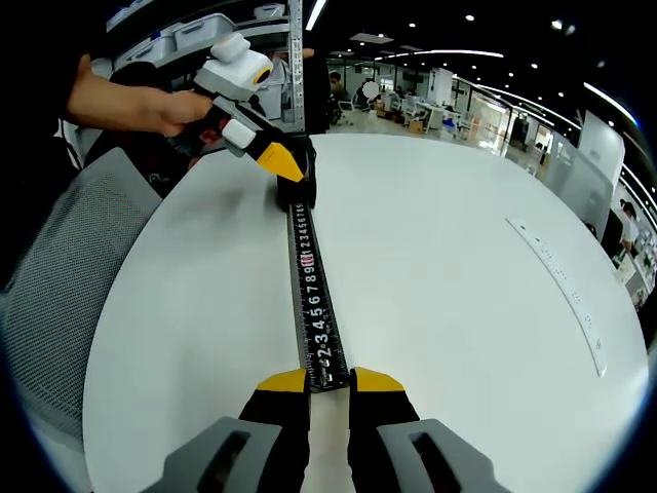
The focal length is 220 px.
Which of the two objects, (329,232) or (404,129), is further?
(404,129)

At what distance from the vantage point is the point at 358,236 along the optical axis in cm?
22.1

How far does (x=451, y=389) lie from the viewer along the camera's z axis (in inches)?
4.55

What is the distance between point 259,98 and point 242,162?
0.814 meters

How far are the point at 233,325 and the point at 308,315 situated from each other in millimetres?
63

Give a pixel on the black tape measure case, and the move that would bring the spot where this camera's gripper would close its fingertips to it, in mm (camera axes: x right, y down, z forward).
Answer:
[299, 193], offset (-40, -139, 109)

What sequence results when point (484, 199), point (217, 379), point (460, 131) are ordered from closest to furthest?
point (217, 379)
point (484, 199)
point (460, 131)

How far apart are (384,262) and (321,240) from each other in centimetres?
6.6

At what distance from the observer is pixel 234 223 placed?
242 mm

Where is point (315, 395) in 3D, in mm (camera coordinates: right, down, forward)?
(-10, 84, 117)

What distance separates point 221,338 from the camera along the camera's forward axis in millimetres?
143

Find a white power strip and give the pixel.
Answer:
(563, 289)

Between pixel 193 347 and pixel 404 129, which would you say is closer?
pixel 193 347

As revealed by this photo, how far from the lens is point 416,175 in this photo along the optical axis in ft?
1.120

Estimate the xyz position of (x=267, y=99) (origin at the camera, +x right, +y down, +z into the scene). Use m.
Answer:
(-0.340, -0.870, 0.882)

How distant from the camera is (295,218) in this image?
21.7cm

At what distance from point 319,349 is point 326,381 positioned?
0.067 ft

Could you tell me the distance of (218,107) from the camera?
0.150 metres

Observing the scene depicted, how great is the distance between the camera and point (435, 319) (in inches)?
6.11
